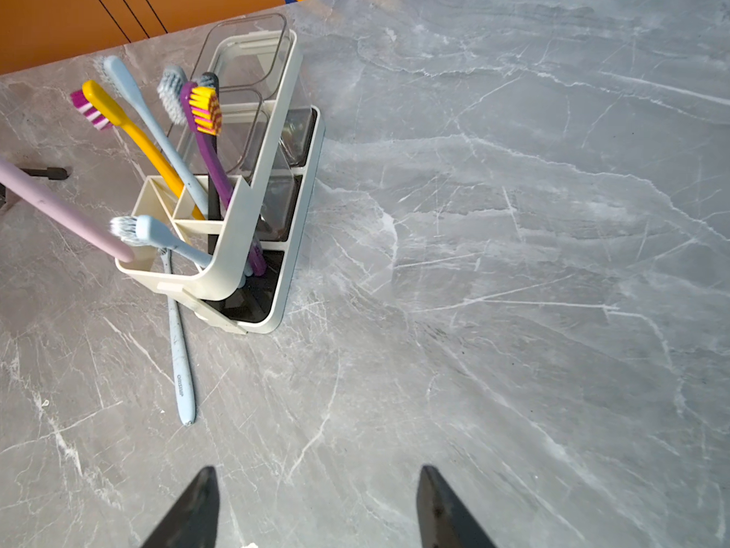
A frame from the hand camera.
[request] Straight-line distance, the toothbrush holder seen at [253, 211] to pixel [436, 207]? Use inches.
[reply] Just about 6.5 inches.
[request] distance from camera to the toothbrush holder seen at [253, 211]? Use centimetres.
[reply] 25.0 centimetres or so.
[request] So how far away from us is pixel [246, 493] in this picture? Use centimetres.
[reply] It's about 26.6 centimetres away.
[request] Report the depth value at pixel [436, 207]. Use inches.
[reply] About 13.2 inches from the camera.
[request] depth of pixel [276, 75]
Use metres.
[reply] It's 0.296 metres away.
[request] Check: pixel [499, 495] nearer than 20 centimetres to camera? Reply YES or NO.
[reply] NO
